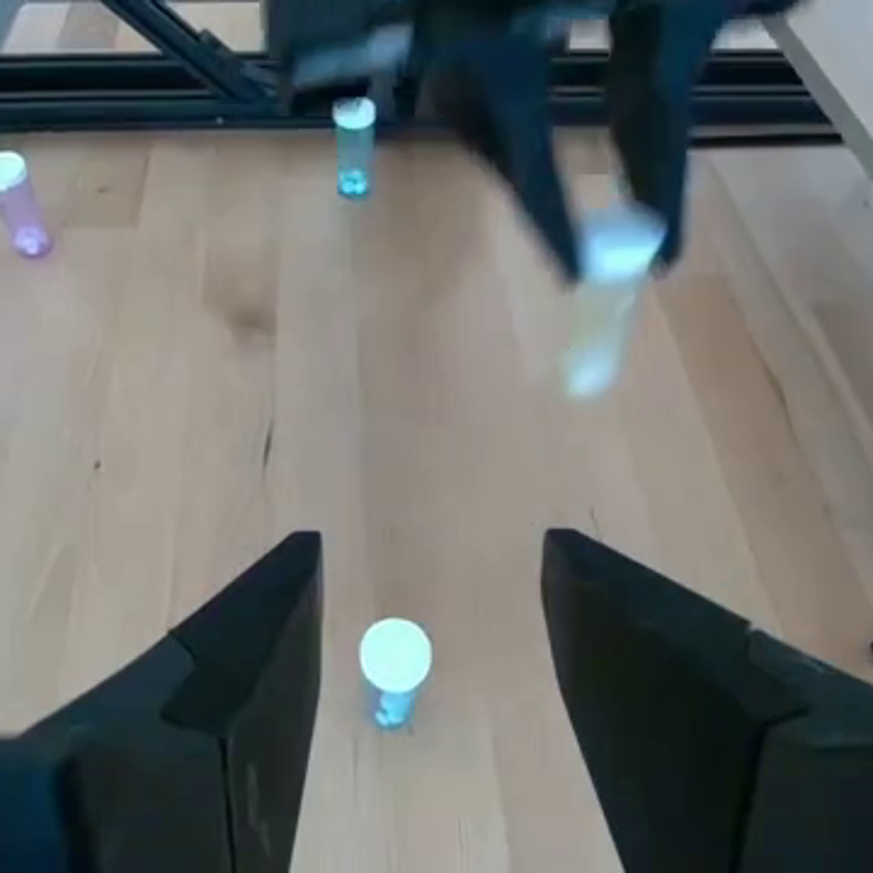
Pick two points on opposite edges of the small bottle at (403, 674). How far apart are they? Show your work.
Physical size ≈ 2.4 cm
Opposite edges: (362, 674), (428, 674)
Apparent size = 428 - 362 = 66 px
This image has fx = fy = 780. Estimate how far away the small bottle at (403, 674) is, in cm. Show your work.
Depth = focal length · physical size / apparent size = 780 · 2.4 / 66 = 28.4 cm
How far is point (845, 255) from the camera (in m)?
0.51
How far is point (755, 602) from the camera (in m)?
0.37
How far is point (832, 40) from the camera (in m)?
0.39
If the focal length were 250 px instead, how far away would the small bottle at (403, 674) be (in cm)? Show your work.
Depth = focal length · physical size / apparent size = 250 · 2.4 / 66 = 9.1 cm
